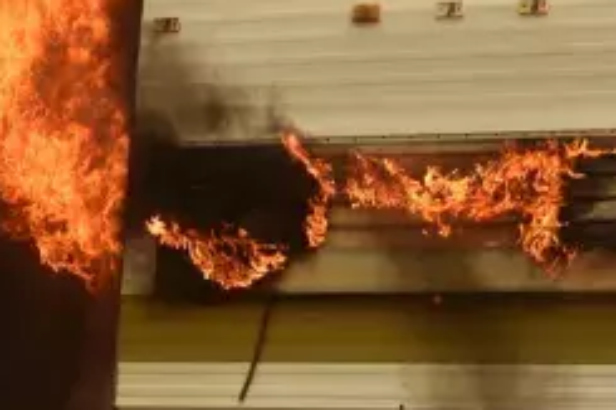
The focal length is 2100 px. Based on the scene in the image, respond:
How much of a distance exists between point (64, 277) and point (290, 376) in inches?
259

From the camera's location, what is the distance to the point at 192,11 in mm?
10075

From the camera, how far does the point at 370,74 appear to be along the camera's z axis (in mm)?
9611

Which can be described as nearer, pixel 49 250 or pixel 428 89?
pixel 428 89

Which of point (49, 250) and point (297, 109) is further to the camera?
point (49, 250)

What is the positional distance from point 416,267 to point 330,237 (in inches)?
17.8

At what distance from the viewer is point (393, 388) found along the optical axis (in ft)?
31.1

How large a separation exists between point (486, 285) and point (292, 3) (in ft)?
5.44

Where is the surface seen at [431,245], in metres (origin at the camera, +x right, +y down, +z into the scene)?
(0.55, 0.18, 9.36)

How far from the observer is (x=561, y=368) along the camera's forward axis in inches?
360

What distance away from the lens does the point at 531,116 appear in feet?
30.3

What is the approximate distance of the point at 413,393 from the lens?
371 inches

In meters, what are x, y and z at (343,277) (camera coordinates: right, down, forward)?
(0.16, 0.33, 9.57)

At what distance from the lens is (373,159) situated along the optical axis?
9.52m

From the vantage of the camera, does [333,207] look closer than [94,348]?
Yes

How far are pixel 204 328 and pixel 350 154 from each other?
113 centimetres

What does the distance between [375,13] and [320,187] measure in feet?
2.74

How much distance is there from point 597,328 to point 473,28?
1.47 m

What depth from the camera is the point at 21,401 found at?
16.1 m

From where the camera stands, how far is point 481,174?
9.27 metres

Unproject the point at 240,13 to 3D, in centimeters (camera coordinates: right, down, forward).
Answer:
(-32, -90, 995)
